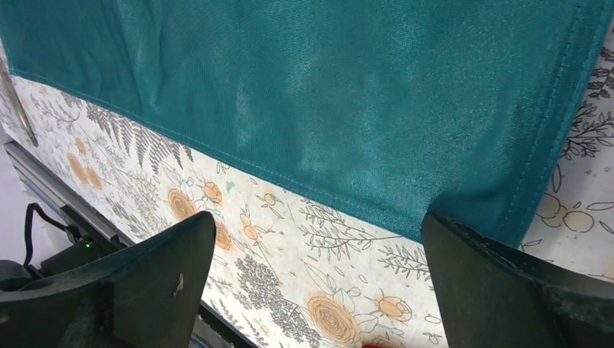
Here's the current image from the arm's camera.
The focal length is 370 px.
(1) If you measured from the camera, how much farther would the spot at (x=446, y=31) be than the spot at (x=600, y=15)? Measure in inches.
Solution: Around 1.0 in deeper.
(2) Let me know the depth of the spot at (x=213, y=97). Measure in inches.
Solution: About 8.1 in.
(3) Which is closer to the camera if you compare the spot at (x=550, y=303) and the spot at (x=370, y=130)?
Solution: Closer: the spot at (x=550, y=303)
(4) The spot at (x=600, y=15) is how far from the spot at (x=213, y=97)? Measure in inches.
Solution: ~6.8 in
